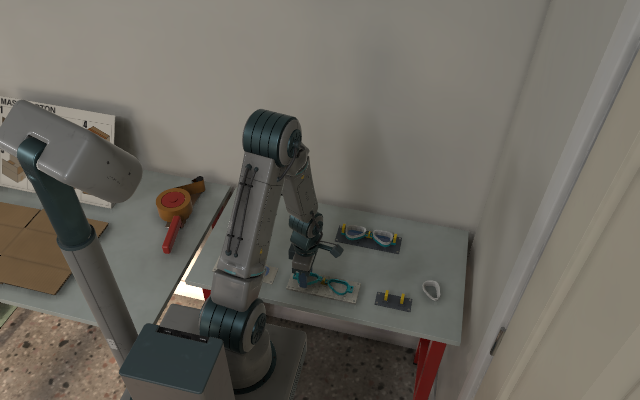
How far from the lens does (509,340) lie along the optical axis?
3.150 ft

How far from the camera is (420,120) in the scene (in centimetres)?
145.6

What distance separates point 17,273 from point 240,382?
2.655ft

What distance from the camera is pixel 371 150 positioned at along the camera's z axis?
1.57 metres

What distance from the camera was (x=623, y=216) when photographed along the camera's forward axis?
1.853 feet

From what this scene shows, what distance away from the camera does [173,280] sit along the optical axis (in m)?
1.51

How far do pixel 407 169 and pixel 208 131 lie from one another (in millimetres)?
639

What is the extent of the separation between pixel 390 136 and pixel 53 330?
1.69 m

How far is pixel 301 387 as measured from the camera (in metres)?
2.07

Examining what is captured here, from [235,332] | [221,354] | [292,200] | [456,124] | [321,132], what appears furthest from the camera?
[321,132]

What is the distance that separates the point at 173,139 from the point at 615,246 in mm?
1445

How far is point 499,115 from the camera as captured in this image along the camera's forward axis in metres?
1.39

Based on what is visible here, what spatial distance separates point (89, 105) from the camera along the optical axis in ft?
5.70

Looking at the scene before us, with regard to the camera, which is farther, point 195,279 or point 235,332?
point 195,279

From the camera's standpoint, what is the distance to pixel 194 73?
60.66 inches

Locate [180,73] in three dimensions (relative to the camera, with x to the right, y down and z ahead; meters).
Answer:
(-0.411, -0.373, 1.554)

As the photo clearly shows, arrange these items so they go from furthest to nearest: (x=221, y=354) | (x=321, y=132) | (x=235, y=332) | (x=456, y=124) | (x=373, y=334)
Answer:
(x=373, y=334) > (x=321, y=132) > (x=456, y=124) > (x=235, y=332) > (x=221, y=354)

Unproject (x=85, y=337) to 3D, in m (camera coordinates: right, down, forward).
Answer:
(-0.986, 0.578, 2.214)

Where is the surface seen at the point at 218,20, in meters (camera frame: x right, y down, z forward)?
(-0.270, -0.478, 1.403)

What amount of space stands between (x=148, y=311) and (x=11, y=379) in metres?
1.07

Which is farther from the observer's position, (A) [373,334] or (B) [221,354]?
(A) [373,334]

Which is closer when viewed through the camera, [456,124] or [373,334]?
[456,124]

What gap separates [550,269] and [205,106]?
1150mm
